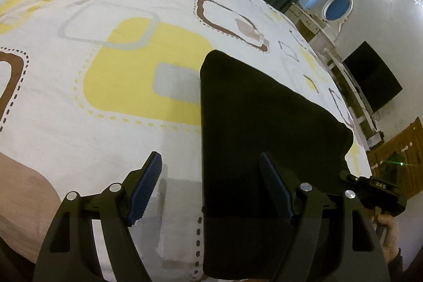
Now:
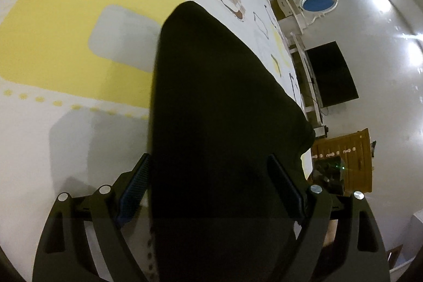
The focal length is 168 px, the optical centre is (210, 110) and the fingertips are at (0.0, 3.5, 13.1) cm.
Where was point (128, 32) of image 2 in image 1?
[178, 80]
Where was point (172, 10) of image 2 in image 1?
[204, 59]
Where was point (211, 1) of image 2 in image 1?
[234, 44]
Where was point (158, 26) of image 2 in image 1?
[198, 73]
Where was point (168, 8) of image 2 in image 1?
[201, 58]
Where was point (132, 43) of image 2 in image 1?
[182, 86]
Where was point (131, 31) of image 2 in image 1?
[180, 79]
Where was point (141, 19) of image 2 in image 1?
[185, 70]
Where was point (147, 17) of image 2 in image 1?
[188, 67]
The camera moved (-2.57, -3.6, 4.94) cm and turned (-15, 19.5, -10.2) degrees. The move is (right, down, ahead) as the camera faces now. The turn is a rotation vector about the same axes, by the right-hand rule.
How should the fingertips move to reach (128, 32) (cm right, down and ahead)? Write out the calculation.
Match in image 1: (178, 80)
Lens distortion: too large to triangulate
Depth ≈ 11.2 cm
Right of the camera ≈ -6.6 cm
Down from the camera ≈ -6.3 cm
Offset = (right, down, depth) - fingertips = (-6.6, -6.3, 11.2) - (0.0, 3.5, 13.1) = (-6.6, -9.8, -1.9) cm
Between the fingers? no
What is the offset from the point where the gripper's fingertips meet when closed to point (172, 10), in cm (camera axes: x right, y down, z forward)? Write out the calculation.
Match in image 1: (204, 59)
Lens distortion: too large to triangulate
Depth ≈ 16.0 cm
Right of the camera ≈ -4.3 cm
Down from the camera ≈ -11.2 cm
Offset = (right, down, depth) - fingertips = (-4.3, -11.2, 16.0) - (0.0, 3.5, 13.1) = (-4.3, -14.7, 2.9) cm
Between the fingers? no
